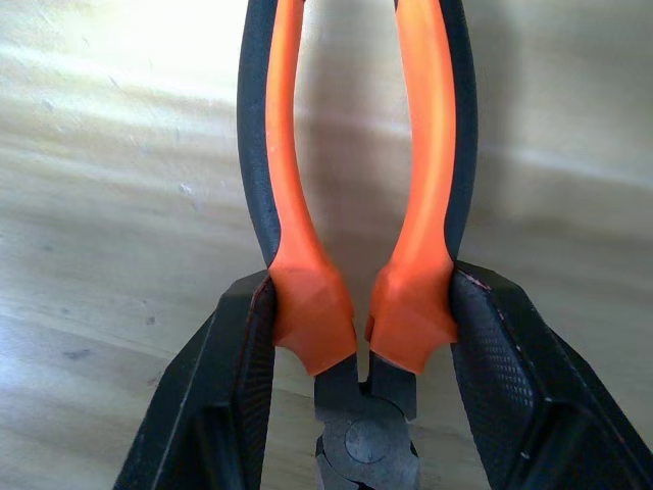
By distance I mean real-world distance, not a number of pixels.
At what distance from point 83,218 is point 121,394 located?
0.056 meters

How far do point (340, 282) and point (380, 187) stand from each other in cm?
4.3

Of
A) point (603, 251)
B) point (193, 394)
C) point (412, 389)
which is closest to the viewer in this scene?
point (193, 394)

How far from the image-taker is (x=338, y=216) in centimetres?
11.7

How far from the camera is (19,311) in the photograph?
0.125 metres

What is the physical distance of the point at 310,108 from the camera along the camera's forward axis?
0.395ft

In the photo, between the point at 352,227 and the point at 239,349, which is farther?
the point at 352,227

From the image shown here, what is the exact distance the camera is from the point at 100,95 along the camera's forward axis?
128 mm

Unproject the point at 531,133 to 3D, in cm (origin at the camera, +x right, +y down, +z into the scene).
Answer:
(6.3, -3.2, 11.9)

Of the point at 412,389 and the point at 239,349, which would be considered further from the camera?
the point at 412,389

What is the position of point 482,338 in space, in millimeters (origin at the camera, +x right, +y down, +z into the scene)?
(30, 18, 74)

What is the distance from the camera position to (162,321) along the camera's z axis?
0.401 ft

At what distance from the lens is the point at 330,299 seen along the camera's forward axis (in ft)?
0.273

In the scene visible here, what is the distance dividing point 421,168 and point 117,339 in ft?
0.338

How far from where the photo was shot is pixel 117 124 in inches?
5.01

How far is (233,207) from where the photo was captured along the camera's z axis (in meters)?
0.123

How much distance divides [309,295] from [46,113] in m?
0.111

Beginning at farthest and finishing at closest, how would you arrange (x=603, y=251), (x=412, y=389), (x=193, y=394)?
(x=603, y=251) → (x=412, y=389) → (x=193, y=394)

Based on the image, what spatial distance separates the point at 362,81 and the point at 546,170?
0.200 feet

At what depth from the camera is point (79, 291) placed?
125 millimetres

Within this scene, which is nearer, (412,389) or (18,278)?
(412,389)

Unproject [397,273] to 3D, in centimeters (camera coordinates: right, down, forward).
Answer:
(1.6, 0.6, 8.3)

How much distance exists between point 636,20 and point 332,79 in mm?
92
